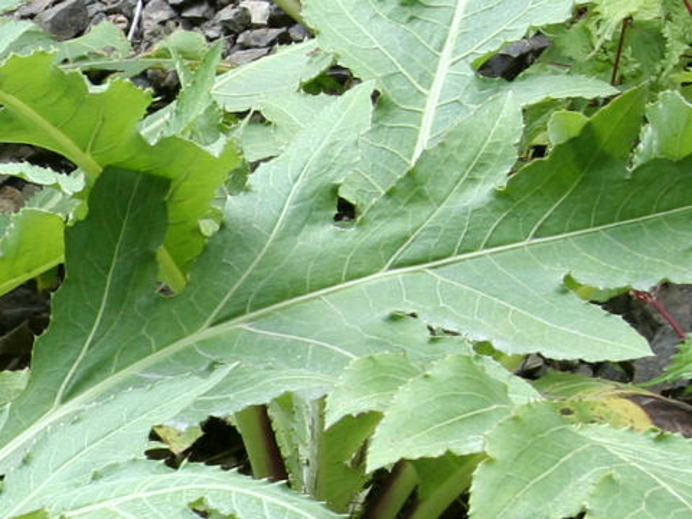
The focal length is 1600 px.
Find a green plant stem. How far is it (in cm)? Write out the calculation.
Pixel: (260, 443)
Edges: (247, 408), (274, 480)
Apparent size = √((274 − 247)² + (480 − 408)²) = 77 px
Physical size ≈ 4.7 cm
Depth = focal length × physical size / apparent size = 1600 × 4.7 / 77 = 97.7 cm
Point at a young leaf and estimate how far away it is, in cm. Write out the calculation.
Pixel: (270, 77)
Edges: (216, 100), (327, 54)
Apparent size = √((327 − 216)² + (100 − 54)²) = 120 px
Physical size ≈ 9.5 cm
Depth = focal length × physical size / apparent size = 1600 × 9.5 / 120 = 126.7 cm
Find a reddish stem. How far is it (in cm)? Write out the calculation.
Pixel: (661, 310)
Edges: (633, 290), (686, 336)
Apparent size = √((686 − 633)² + (336 − 290)²) = 70 px
Physical size ≈ 4.6 cm
Depth = focal length × physical size / apparent size = 1600 × 4.6 / 70 = 105.1 cm
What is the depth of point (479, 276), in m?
0.873
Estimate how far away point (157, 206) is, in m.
0.887
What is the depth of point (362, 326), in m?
0.867
